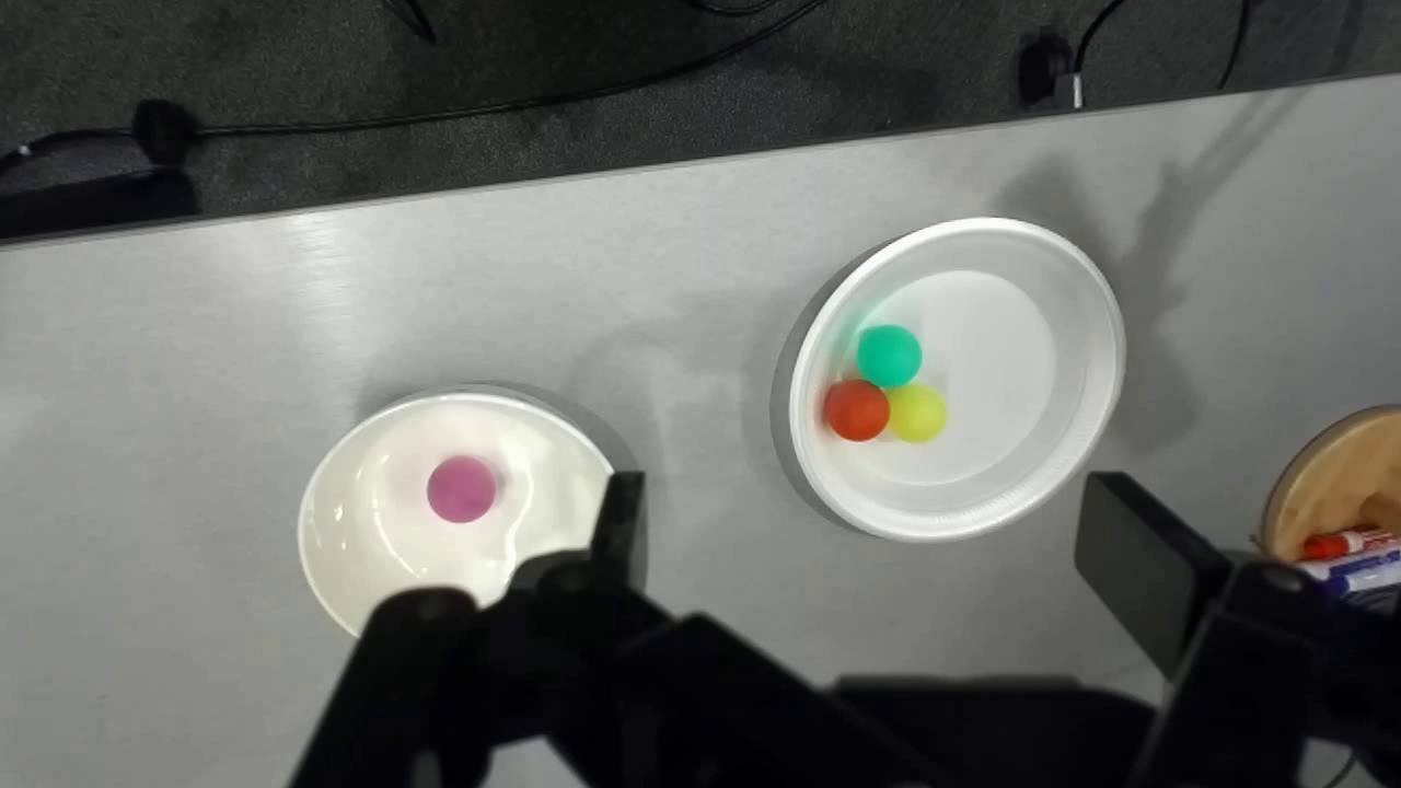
Input: I'm about to grab the pink ball at x=462, y=488. How wide is it?
Output: About 40mm, judging by the image.
Input: What's the minimum gripper opening that fits around the green ball at x=890, y=356?
Output: Something like 40mm.
Input: What depth does the camera see the white plate at x=992, y=378 at?
Output: Approximately 540mm.
